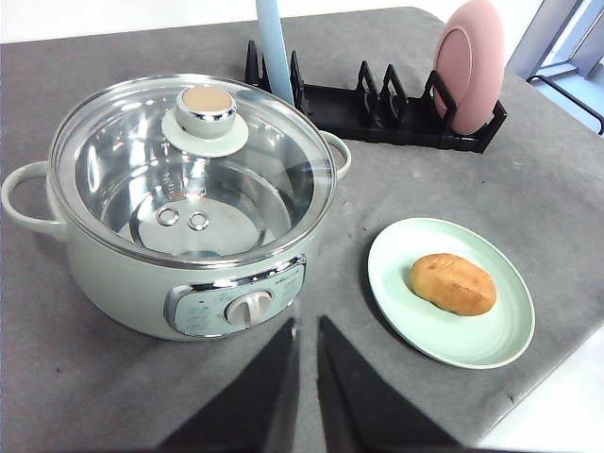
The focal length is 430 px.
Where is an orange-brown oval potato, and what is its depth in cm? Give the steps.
Location: (453, 284)
Opposite edges: (440, 308), (467, 260)
Size in pixels = sqrt((467 - 440)**2 + (308 - 260)**2) = 55 px
Real size ~ 6.5 cm
Depth = focal length * real size / size in pixels = 430 * 6.5 / 55 = 50.8 cm
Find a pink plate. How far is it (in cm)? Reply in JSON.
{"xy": [472, 61], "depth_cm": 61.3}
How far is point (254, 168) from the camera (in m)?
0.510
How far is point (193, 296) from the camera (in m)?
0.325
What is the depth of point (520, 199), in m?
0.686
